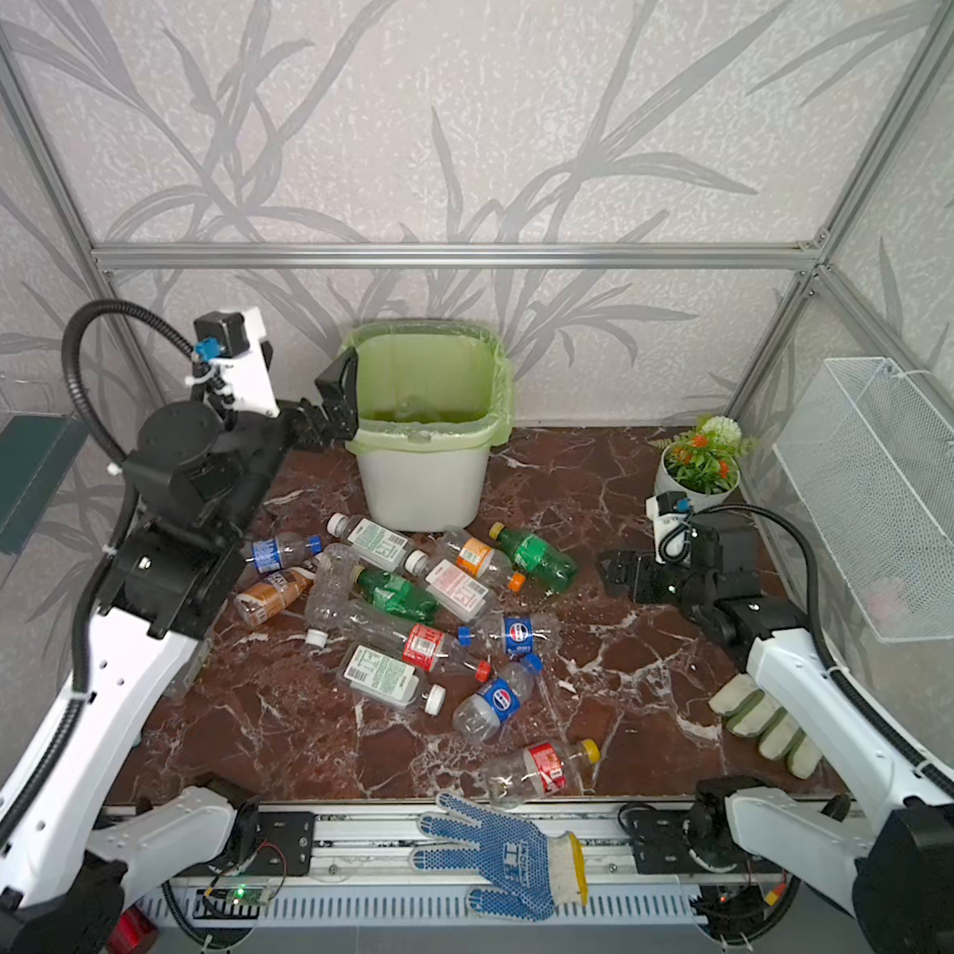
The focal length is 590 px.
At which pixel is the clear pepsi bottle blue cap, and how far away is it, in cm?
(496, 703), 81.9 cm
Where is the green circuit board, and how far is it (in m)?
(241, 893), 0.720 m
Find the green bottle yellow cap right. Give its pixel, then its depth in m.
(553, 570), 0.961 m
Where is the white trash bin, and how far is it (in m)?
(404, 490), 0.993 m
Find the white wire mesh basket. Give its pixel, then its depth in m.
(926, 532), 0.644 m
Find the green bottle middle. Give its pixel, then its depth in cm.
(395, 595), 94.7 cm
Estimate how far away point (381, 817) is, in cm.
78.8
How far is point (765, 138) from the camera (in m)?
0.86
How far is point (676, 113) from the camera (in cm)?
83.4
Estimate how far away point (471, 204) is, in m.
0.93
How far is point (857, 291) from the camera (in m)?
0.92
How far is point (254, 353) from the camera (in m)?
0.48
